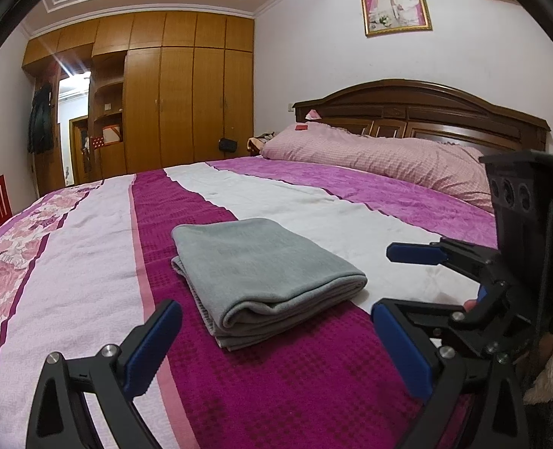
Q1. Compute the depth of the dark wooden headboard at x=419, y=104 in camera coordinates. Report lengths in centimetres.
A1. ~114.1 centimetres

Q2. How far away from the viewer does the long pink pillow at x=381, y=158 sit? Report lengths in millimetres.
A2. ~906 millimetres

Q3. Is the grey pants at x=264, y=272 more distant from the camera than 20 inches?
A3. nope

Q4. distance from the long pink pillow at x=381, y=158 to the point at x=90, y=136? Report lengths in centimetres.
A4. ~315.2 centimetres

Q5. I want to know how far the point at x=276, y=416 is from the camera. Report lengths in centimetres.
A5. ~10.5 centimetres

